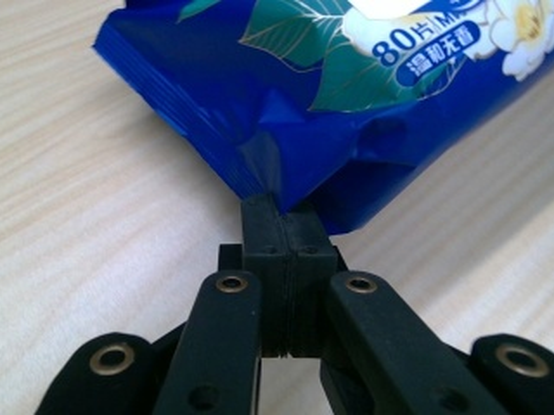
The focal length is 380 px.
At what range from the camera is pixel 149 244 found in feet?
0.435

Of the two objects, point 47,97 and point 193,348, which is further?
point 47,97

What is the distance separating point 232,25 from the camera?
83 mm

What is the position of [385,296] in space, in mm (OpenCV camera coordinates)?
(19, 16, 70)

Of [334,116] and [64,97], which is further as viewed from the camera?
[64,97]

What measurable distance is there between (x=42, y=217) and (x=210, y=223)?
0.212 ft

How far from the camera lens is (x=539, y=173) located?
6.26 inches

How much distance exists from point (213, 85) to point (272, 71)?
0.73 inches

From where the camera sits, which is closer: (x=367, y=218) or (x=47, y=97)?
(x=367, y=218)

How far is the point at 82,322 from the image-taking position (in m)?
0.117

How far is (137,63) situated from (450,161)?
0.126 metres

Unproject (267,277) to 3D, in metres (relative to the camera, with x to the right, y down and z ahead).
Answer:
(-0.002, 0.014, 0.077)

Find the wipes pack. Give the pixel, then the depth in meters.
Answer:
(359, 95), 0.075 meters

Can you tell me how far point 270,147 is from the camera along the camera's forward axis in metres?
0.087

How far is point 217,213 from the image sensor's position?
0.141 m

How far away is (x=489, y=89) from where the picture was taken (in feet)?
0.254

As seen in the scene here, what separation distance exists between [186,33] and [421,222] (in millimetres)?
105

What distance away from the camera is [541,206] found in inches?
5.94
